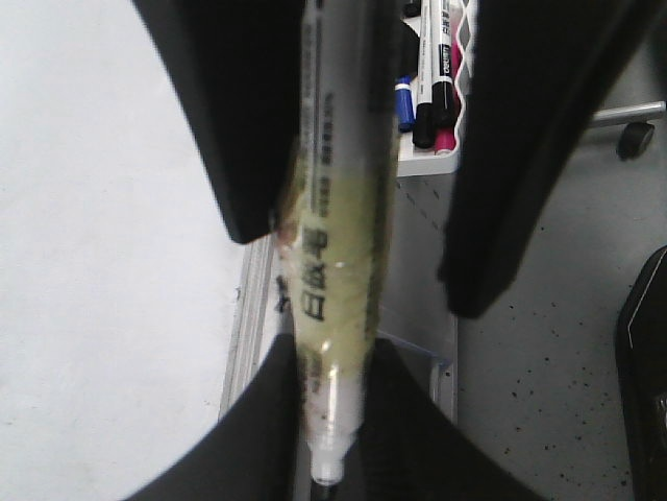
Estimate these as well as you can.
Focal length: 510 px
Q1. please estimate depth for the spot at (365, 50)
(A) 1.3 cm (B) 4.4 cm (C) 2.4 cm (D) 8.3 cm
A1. D

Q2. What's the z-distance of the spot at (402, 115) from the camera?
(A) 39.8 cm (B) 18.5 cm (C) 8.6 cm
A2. A

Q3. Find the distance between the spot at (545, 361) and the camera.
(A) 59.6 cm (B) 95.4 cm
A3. B

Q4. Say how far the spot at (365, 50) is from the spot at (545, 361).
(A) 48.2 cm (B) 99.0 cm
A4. B

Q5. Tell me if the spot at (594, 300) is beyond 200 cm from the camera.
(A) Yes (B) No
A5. B

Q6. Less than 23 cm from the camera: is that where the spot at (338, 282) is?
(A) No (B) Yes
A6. B

